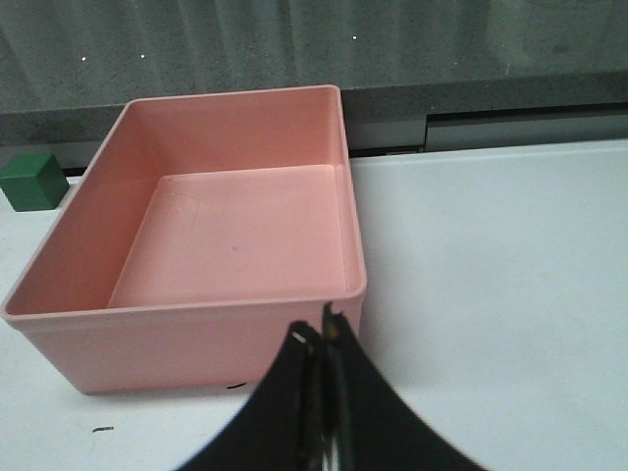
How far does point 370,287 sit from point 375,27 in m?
0.421

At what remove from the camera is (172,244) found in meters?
0.499

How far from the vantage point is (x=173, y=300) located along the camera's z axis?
440 mm

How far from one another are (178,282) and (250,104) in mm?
215

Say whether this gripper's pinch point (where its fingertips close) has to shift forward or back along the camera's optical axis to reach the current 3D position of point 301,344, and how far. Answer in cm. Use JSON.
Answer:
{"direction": "back", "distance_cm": 1.8}

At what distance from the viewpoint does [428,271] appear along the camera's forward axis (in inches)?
17.68

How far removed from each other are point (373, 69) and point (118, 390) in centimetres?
43.9

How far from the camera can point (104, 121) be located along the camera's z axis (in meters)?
0.568

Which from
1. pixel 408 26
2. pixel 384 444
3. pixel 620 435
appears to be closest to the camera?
pixel 384 444

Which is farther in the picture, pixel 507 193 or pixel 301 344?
pixel 507 193

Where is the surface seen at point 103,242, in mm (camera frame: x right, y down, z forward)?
(-190, 17, 445)

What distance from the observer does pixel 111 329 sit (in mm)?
316

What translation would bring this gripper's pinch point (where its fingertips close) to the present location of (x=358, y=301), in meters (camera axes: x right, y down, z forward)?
(0.027, 0.017, 0.190)

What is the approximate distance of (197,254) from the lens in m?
0.485

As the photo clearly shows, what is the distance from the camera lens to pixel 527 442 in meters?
0.325

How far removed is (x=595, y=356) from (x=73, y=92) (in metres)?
0.609

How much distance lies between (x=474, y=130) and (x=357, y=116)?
0.481 feet

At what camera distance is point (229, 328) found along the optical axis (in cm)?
32.0

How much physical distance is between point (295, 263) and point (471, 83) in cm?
28.5

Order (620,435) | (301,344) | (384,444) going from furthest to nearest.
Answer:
(620,435)
(301,344)
(384,444)

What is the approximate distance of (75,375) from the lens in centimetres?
35.4

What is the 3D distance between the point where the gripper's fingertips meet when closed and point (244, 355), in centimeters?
24.1

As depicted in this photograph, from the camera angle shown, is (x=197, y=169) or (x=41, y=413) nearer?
(x=41, y=413)

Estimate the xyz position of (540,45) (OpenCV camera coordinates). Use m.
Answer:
(0.283, -0.220, 0.601)

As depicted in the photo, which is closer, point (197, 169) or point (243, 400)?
point (243, 400)

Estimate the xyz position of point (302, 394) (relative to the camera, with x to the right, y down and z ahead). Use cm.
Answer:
(-0.1, 2.9, 8.1)

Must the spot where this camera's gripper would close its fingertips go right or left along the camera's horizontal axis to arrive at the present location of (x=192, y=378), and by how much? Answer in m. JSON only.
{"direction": "left", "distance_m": 0.091}
